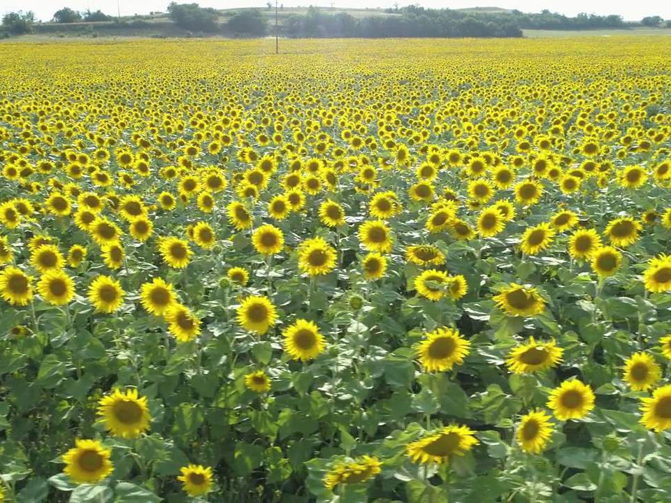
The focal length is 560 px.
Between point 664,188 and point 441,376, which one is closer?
point 441,376

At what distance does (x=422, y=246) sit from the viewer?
3.99m

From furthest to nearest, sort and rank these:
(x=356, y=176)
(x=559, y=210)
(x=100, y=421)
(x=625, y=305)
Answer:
(x=356, y=176)
(x=559, y=210)
(x=625, y=305)
(x=100, y=421)

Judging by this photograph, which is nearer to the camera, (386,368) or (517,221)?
(386,368)

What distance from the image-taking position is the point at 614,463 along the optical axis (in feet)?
8.01

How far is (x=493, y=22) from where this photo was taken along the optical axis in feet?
265

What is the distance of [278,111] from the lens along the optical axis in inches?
486

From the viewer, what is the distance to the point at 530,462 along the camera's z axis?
7.78 feet

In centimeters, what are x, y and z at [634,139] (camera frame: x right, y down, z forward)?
(464, -175, 910)

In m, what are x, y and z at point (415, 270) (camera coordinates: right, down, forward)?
(0.56, 0.14, 4.00)

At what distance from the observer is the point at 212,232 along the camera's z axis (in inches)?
176

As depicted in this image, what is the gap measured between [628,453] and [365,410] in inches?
52.6

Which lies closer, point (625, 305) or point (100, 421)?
point (100, 421)

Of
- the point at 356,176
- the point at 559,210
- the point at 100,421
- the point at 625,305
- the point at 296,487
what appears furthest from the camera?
the point at 356,176

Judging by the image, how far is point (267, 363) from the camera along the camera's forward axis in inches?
126

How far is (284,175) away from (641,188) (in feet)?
12.8

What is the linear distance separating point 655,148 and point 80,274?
26.7ft

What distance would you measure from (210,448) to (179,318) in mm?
741

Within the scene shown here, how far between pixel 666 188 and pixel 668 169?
207mm

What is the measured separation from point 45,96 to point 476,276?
632 inches

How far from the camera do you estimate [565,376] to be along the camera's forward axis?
148 inches

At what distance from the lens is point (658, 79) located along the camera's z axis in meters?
16.6

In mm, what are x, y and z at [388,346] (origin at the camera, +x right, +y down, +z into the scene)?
(366, 662, 3921)
